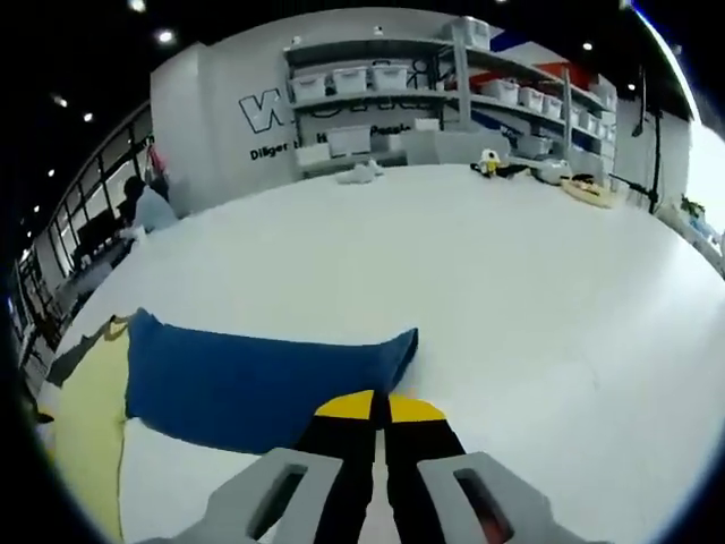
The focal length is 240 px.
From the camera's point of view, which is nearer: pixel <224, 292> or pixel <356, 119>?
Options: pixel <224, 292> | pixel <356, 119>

pixel <224, 292>

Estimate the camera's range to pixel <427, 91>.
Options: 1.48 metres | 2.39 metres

1.48 metres

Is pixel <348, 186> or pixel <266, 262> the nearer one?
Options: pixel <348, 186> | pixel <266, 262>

pixel <266, 262>

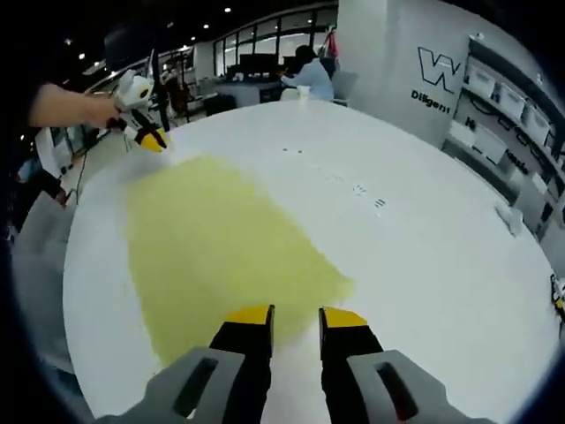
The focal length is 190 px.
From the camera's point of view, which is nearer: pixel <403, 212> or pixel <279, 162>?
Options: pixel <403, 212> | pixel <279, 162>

pixel <403, 212>

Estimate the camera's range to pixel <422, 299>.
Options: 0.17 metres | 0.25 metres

0.17 metres

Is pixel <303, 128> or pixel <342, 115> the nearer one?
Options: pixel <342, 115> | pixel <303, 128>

pixel <303, 128>

